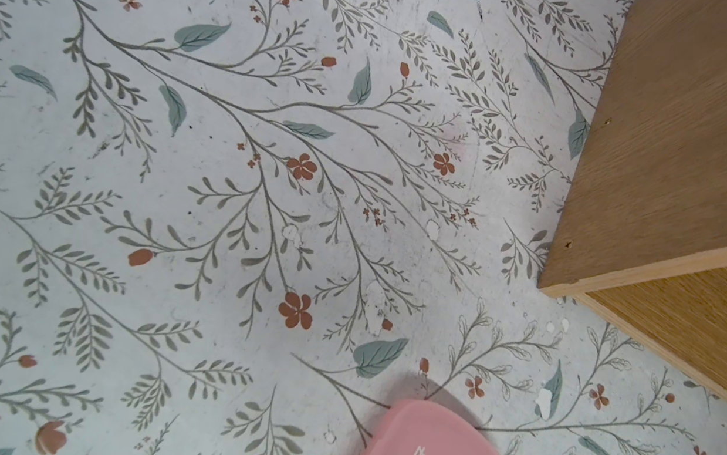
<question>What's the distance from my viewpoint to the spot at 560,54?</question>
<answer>roughly 30.1 cm</answer>
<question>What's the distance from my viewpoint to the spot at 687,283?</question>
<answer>roughly 24.5 cm</answer>
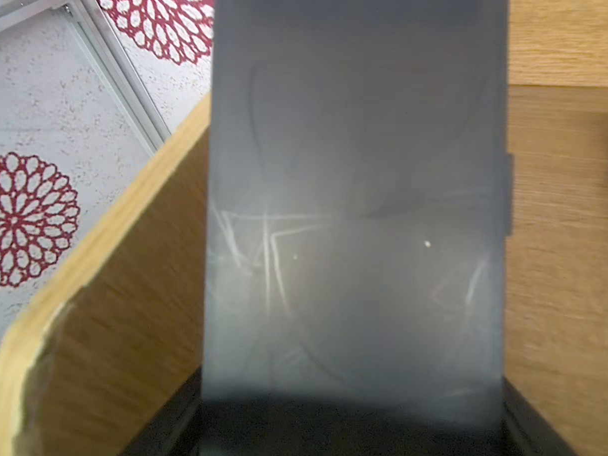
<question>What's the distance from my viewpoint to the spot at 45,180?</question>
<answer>roughly 53.4 cm</answer>
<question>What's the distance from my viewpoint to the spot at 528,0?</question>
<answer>roughly 17.7 cm</answer>
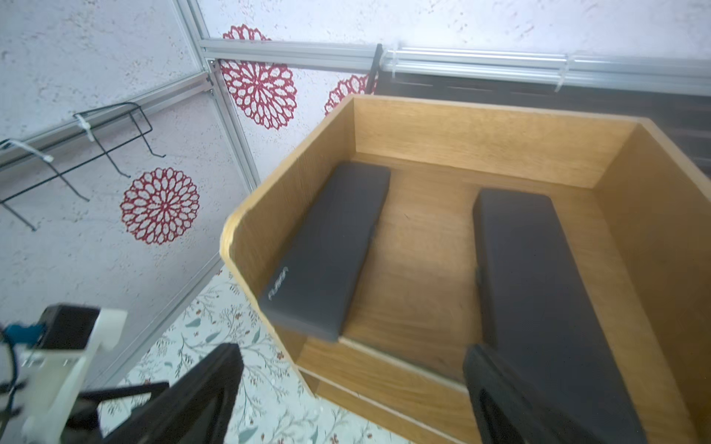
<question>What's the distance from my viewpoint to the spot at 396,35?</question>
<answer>roughly 40.3 cm</answer>
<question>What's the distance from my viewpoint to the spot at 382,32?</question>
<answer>roughly 40.7 cm</answer>
